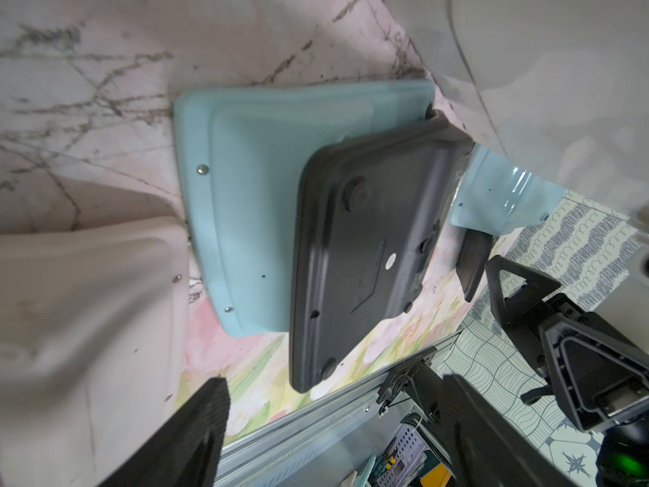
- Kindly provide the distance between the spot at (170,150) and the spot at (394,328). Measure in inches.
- 13.0in
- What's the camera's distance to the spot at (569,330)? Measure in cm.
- 18.0cm
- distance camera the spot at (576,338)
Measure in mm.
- 177mm
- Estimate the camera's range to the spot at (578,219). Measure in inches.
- 24.1in
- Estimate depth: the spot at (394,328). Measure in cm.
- 36.1cm
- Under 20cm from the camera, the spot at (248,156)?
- Yes
